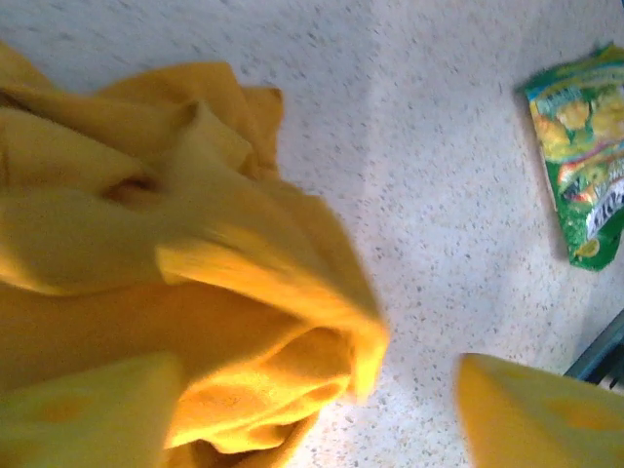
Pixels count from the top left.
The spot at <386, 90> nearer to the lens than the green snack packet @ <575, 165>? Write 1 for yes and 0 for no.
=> 1
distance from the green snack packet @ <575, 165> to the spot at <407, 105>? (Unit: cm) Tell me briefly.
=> Looks like 15.4 centimeters.
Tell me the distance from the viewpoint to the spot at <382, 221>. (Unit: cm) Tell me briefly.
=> 24.2 centimeters or so.
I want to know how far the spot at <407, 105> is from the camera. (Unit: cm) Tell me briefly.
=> Somewhere near 24.9 centimeters.
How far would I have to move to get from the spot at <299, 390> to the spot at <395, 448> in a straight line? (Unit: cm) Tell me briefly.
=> About 17.0 centimeters.
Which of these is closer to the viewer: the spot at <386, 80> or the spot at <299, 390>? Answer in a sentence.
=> The spot at <299, 390> is closer.
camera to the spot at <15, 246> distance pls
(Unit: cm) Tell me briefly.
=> Looks like 10.4 centimeters.
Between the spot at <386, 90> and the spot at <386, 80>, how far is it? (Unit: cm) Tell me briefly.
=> ~0.6 centimeters
